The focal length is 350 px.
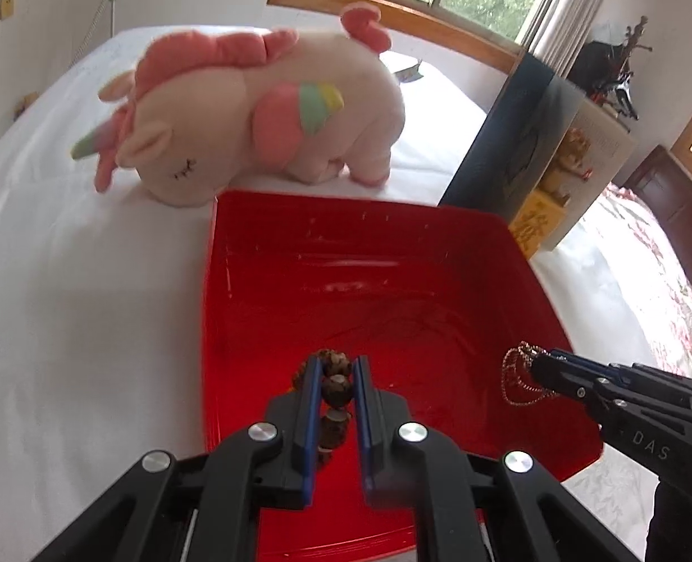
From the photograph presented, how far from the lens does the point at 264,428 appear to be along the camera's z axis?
0.249ft

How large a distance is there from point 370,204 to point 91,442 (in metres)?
0.262

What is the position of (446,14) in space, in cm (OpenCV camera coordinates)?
(55.3, -144.3, 139.9)

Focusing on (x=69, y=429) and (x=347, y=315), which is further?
(x=347, y=315)

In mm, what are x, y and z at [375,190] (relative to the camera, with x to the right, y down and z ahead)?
(34, -104, 386)

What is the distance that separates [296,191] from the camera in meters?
0.345

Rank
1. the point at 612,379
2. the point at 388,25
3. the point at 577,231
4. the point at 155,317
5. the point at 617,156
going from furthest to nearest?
the point at 388,25
the point at 577,231
the point at 617,156
the point at 155,317
the point at 612,379

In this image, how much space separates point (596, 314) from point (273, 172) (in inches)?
17.43

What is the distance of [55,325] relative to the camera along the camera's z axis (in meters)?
0.189

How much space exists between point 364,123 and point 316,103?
0.227 ft

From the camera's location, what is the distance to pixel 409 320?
0.926 feet

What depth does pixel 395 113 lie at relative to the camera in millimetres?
313

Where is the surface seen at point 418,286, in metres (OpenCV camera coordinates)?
(0.066, 0.005, 0.308)

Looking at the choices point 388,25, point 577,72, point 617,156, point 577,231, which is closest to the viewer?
point 617,156

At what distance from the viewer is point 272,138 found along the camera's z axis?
239mm

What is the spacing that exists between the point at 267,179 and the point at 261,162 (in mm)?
97

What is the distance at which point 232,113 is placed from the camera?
8.92 inches

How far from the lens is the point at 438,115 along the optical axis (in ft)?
2.010

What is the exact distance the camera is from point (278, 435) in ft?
0.242

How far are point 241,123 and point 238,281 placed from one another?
0.401 ft

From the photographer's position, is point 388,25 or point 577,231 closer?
point 577,231

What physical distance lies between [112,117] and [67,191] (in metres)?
0.125
